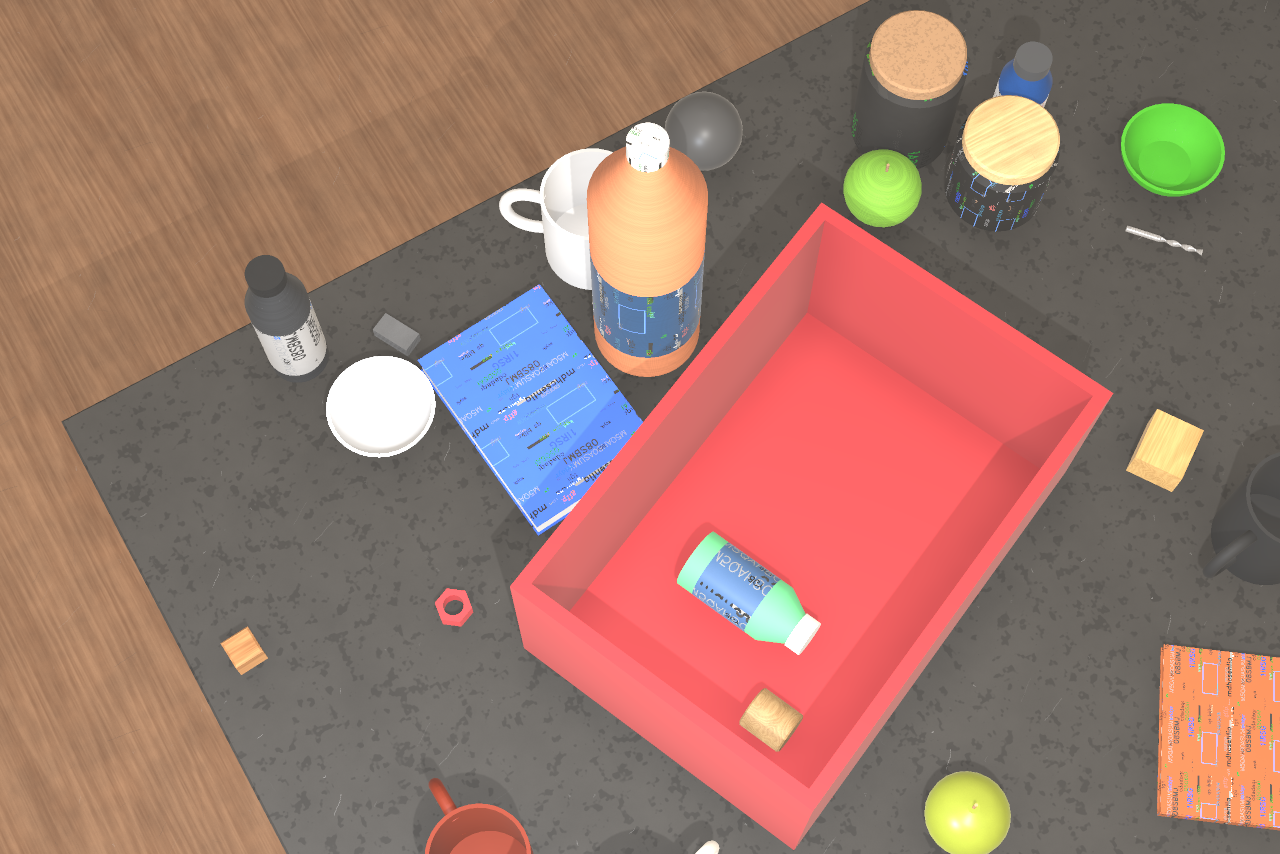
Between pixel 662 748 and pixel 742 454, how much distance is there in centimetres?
25.2

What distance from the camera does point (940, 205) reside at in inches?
64.15

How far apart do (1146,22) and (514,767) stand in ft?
2.84

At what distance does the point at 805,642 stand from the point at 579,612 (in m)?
0.18

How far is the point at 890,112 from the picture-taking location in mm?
1554

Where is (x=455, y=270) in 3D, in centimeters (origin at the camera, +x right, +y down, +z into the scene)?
(-15.7, -13.3, 160.8)

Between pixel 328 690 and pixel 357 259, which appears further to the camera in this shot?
pixel 357 259

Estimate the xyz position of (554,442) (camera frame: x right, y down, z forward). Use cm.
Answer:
(-6.9, 1.2, 152.7)

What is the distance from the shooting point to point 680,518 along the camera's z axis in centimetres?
152.4

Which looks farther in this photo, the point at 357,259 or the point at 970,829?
the point at 357,259

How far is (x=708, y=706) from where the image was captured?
57.79 inches

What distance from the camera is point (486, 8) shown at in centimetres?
259.6

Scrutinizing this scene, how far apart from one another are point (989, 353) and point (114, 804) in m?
1.26

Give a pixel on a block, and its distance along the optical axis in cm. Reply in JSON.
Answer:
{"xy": [1165, 450], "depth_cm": 151.4}

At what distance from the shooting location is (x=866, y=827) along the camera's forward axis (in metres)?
1.44

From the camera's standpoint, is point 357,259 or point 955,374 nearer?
point 955,374

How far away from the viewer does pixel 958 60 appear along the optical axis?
153.0cm

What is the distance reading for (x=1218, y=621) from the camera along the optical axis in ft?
4.91
